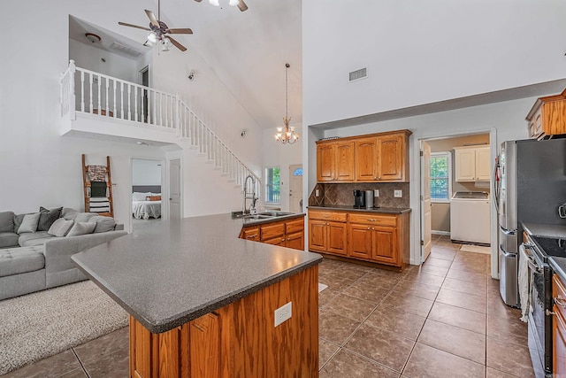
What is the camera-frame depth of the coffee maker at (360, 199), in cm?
468.0
